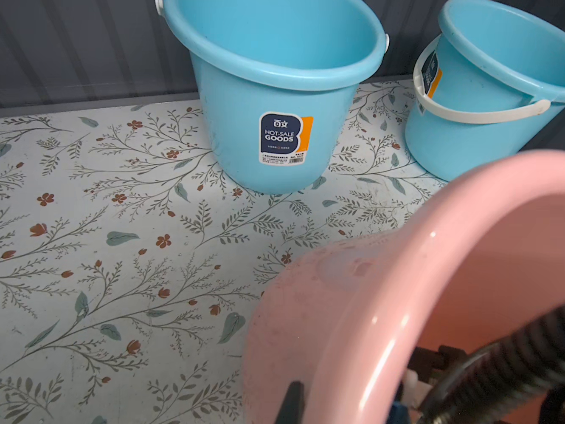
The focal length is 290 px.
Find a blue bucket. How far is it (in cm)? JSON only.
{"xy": [501, 72], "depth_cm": 30.7}
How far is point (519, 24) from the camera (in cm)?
41.8
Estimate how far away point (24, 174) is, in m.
0.34
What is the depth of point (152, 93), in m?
0.47
